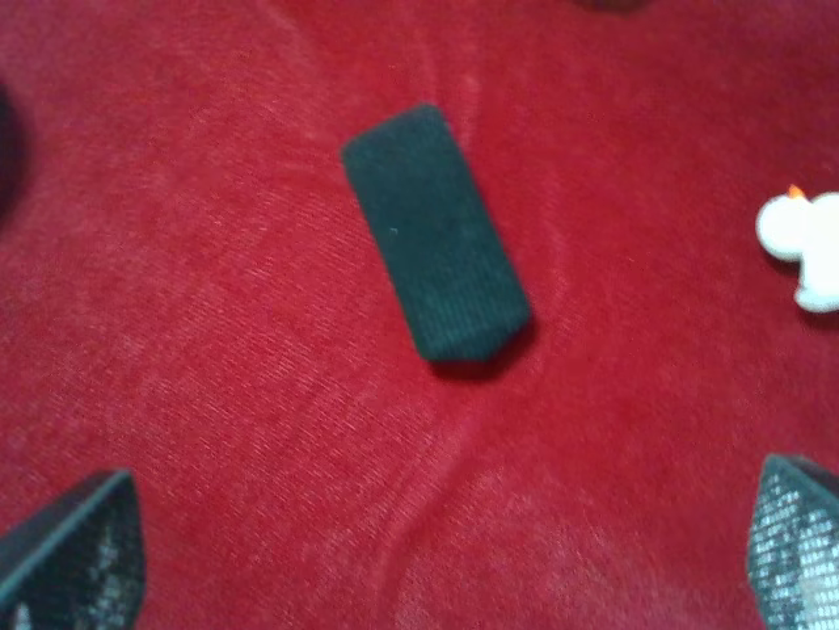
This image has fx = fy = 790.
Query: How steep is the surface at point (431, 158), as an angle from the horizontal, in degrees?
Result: roughly 2°
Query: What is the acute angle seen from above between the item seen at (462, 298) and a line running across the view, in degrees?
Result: roughly 67°
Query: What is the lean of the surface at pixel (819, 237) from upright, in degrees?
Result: roughly 60°
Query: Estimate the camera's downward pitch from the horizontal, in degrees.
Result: roughly 81°
